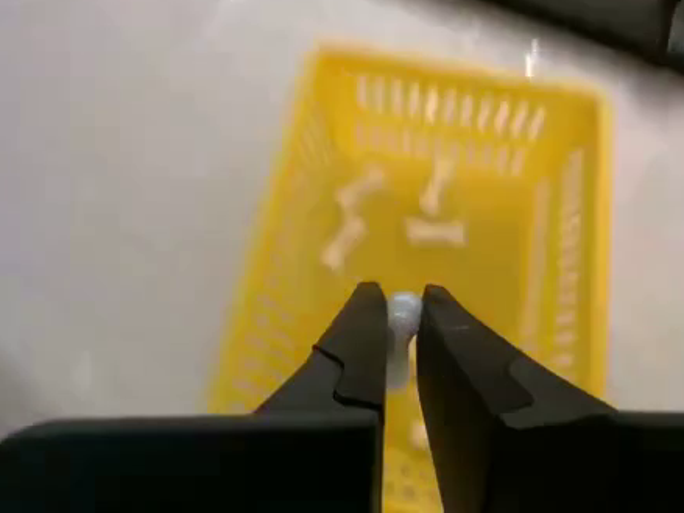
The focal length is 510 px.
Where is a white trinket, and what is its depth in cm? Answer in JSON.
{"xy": [401, 314], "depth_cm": 9.8}
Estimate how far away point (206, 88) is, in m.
0.253
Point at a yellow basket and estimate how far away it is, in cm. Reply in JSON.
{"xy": [416, 248], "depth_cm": 21.7}
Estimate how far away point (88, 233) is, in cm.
22.4
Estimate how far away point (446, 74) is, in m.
0.189
